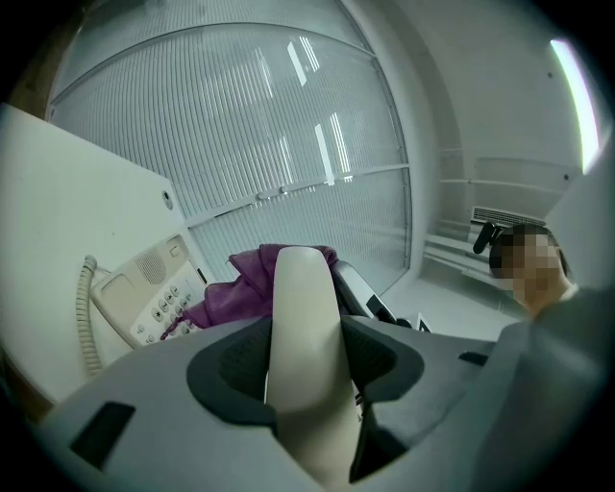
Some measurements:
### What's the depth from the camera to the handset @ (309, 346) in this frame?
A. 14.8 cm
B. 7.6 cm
B. 7.6 cm

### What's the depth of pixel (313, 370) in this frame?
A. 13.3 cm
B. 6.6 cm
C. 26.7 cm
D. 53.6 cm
B. 6.6 cm

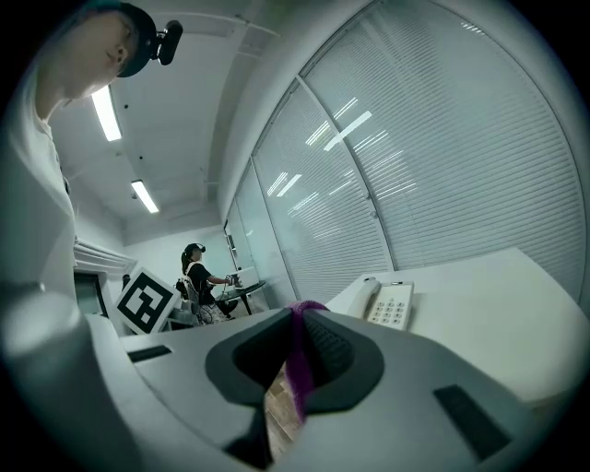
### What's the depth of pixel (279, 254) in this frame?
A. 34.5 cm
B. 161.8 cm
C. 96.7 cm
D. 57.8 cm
B. 161.8 cm

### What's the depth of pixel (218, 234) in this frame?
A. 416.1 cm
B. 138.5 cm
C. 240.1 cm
A. 416.1 cm

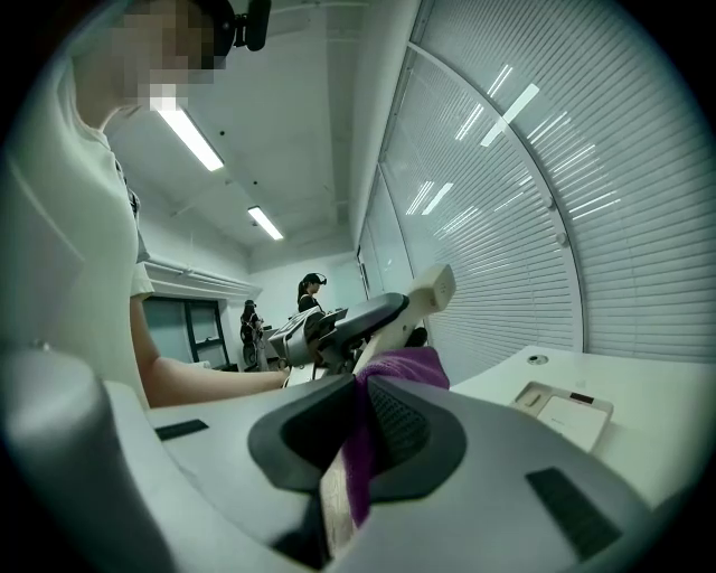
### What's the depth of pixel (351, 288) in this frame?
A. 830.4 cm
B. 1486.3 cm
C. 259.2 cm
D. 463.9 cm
D. 463.9 cm

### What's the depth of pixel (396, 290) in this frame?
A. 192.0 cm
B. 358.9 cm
A. 192.0 cm

